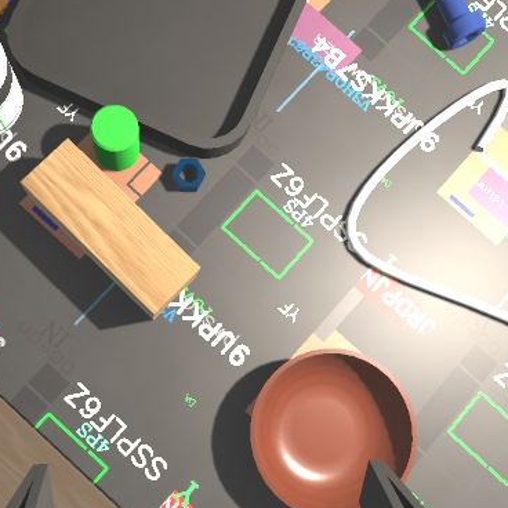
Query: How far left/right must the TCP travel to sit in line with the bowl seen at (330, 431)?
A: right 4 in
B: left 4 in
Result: A
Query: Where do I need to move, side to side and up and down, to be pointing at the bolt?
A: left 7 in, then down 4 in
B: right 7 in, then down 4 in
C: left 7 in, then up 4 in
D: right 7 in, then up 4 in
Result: D
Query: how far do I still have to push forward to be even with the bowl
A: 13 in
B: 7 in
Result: B
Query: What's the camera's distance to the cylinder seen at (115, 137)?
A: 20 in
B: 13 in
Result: B
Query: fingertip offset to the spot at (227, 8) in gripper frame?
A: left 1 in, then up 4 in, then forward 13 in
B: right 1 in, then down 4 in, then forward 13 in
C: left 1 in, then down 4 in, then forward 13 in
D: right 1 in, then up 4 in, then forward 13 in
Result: D
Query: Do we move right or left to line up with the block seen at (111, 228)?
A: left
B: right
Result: A
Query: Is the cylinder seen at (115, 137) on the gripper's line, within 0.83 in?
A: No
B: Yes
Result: A
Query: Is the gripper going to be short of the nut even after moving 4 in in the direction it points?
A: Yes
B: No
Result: A
